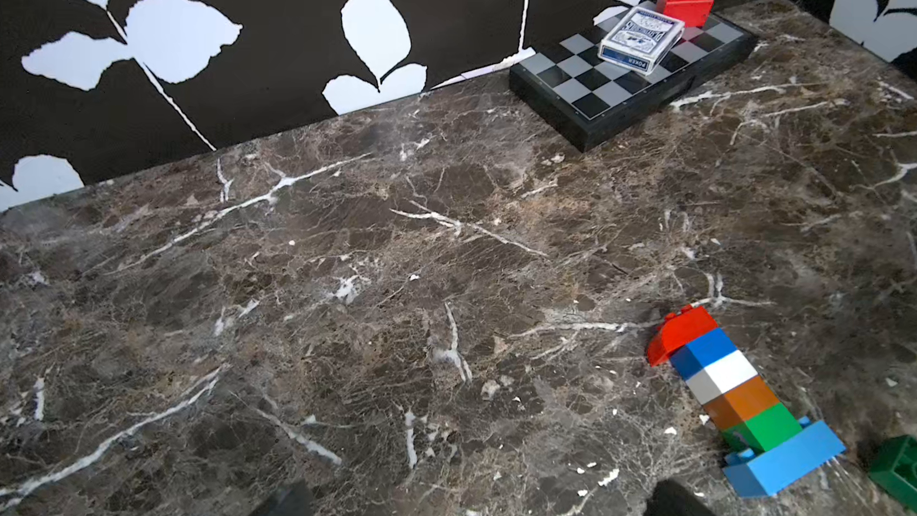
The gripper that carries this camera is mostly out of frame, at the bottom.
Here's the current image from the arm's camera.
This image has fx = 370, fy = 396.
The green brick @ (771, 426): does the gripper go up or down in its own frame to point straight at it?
For pointing at the green brick @ (771, 426), the required vertical shift in the end effector's frame is down.

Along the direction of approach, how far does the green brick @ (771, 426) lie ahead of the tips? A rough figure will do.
The approach depth from the fingertips to the green brick @ (771, 426) is about 12 cm.

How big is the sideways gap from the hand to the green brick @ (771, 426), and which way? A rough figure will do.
The left/right gap between the gripper fingers and the green brick @ (771, 426) measures 20 cm right.

